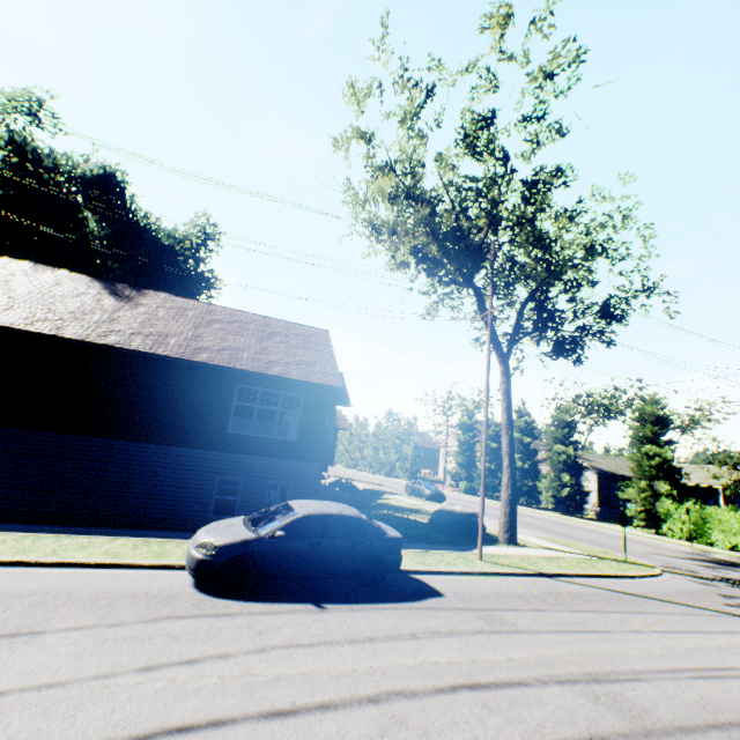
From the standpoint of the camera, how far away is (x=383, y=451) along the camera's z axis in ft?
254

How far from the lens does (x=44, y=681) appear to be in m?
4.20

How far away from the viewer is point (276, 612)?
6.73 m

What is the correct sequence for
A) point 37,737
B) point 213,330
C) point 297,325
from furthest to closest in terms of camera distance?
point 297,325 → point 213,330 → point 37,737

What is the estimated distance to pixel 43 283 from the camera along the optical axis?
16.8 m

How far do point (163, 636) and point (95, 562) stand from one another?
3.73 m

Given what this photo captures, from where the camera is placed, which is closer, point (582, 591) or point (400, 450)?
point (582, 591)

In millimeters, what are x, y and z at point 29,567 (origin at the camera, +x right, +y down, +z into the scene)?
(-6881, 3984, 7477)

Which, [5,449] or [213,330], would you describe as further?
[213,330]

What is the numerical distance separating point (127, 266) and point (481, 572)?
4128cm

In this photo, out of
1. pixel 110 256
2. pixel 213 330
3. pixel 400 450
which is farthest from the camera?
pixel 400 450

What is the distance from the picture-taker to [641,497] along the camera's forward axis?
2756cm

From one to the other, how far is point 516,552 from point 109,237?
39.9m

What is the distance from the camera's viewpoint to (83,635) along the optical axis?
17.2 feet

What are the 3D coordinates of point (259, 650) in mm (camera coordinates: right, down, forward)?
(-1609, 4085, 5391)

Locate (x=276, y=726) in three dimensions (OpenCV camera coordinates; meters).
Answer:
(-0.99, 3.81, 3.95)

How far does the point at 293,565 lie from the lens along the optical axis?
798 cm

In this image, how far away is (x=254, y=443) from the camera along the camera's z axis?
51.0 ft

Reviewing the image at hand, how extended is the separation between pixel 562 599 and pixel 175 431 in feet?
46.1

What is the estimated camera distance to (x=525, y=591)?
983 cm

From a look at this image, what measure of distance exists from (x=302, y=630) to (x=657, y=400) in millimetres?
33935

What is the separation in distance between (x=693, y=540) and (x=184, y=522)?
30.9 meters

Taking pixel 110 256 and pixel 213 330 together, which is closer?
pixel 213 330
